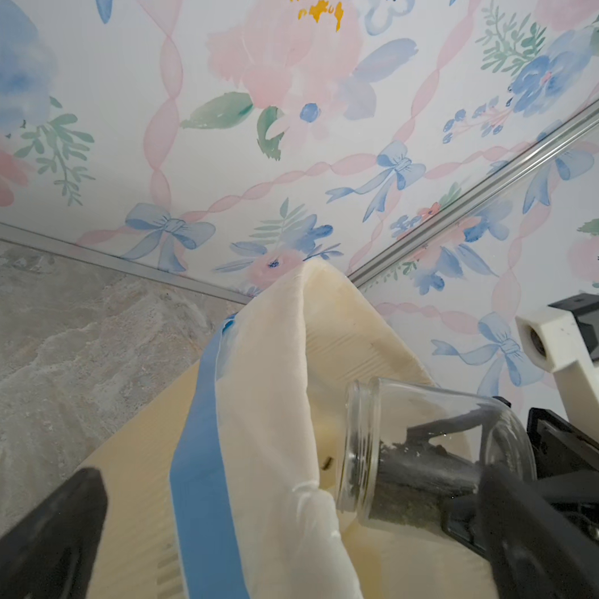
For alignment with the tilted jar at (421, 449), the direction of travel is right.
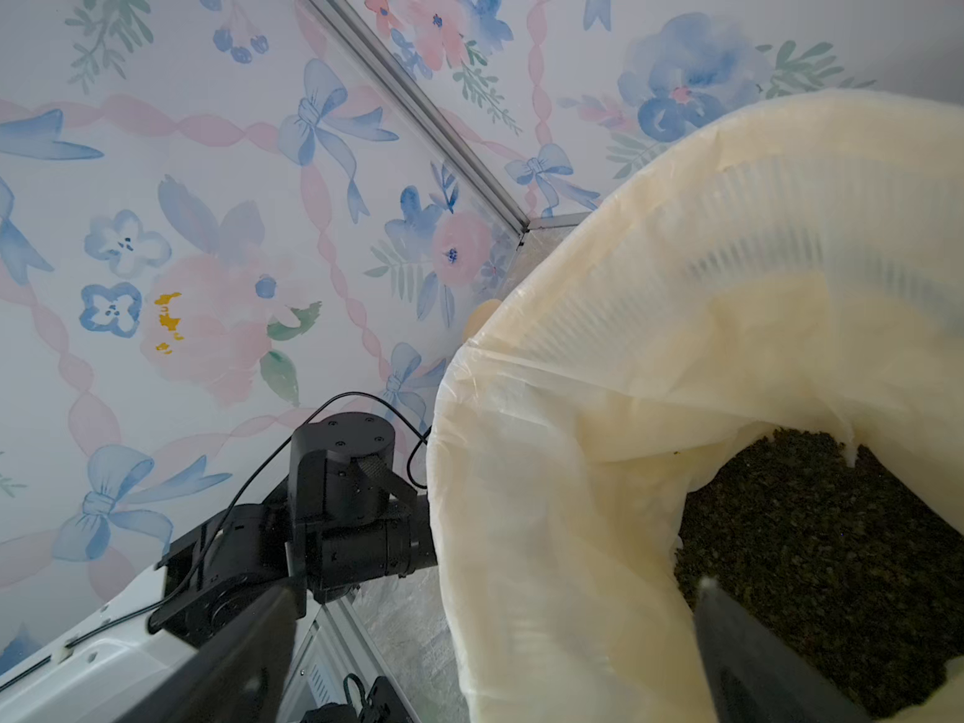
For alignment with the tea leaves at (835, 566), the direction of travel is right.
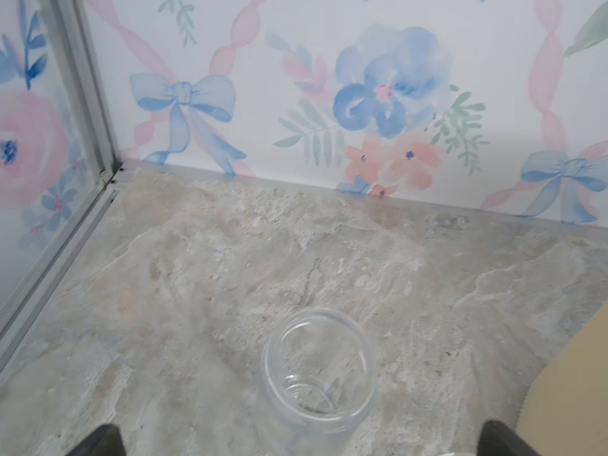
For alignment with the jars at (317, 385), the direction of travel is right.
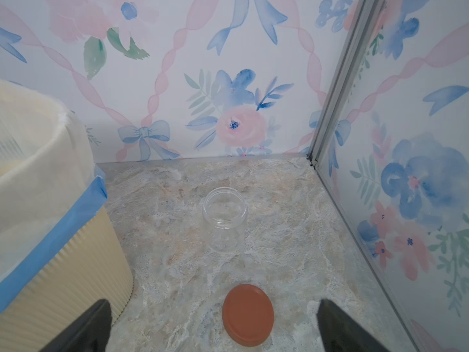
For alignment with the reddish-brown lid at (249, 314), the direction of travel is right.
